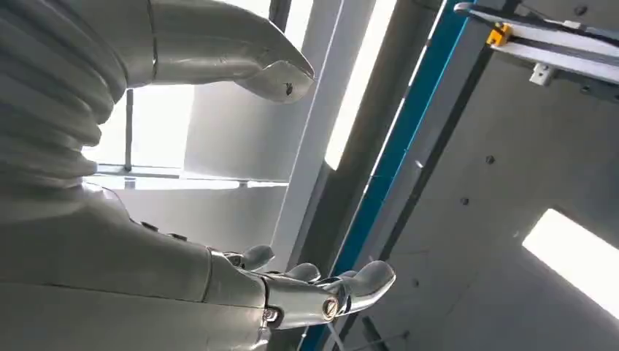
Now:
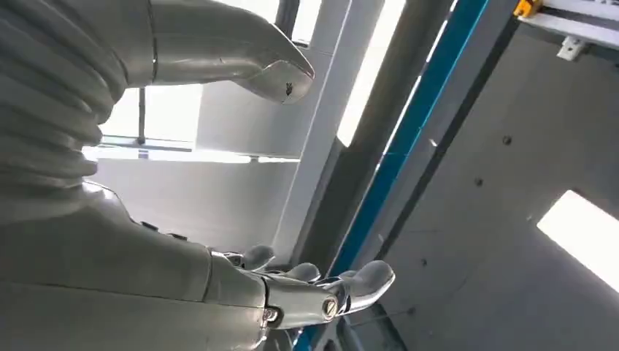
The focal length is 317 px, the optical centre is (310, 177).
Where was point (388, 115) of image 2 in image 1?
[374, 137]
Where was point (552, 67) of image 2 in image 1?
[527, 91]
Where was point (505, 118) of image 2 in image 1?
[486, 138]
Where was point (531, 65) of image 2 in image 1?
[507, 88]
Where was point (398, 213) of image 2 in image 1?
[388, 234]
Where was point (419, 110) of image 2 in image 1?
[403, 133]
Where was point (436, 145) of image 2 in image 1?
[422, 166]
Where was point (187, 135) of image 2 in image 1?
[175, 161]
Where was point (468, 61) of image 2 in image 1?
[448, 85]
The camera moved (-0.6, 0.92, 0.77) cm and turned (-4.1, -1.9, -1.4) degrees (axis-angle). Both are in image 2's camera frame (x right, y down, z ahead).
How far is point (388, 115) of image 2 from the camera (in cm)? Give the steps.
Match in image 1: (374, 137)
Lens distortion: small
Without the rotation = (374, 137) rotated by (4.1, 1.9, 1.4) degrees = (387, 115)
Disparity in x = 387 - 388 = -1 px, too small to triangulate
Depth ≈ 302.4 cm
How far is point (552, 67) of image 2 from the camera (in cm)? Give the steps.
Match in image 1: (527, 91)
Lens distortion: small
Without the rotation = (527, 91) rotated by (4.1, 1.9, 1.4) degrees = (550, 69)
Disparity in x = 550 - 552 = -2 px, too small to triangulate
Depth ≈ 184.0 cm
